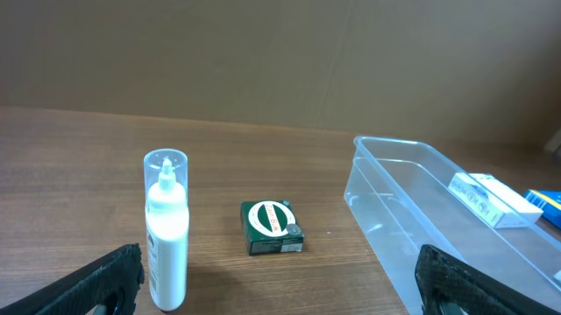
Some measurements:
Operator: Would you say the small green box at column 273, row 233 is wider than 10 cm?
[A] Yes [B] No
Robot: [B] No
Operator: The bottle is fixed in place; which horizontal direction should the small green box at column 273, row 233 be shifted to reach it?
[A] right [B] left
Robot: [B] left
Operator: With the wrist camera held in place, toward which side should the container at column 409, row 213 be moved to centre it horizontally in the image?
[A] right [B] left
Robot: [B] left
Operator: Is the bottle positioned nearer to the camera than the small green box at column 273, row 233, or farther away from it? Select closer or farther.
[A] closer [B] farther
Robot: [A] closer
